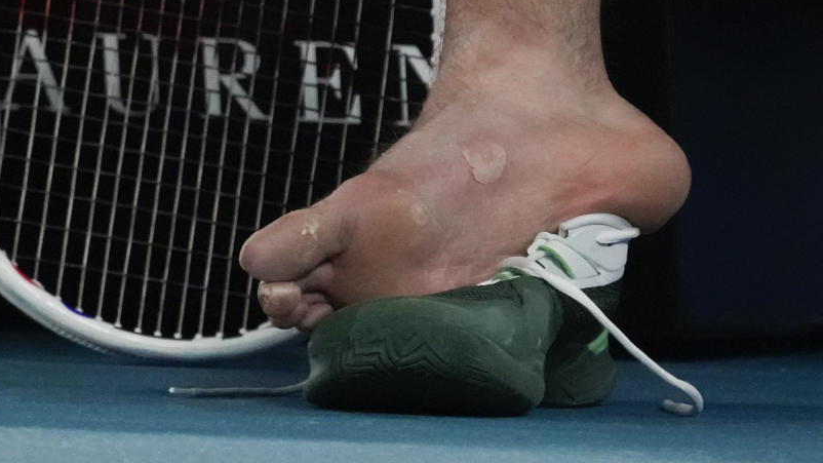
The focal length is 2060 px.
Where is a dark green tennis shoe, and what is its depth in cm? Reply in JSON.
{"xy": [482, 338], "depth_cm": 104.4}
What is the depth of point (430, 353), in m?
1.021
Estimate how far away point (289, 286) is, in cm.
111.9
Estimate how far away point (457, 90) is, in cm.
130.0
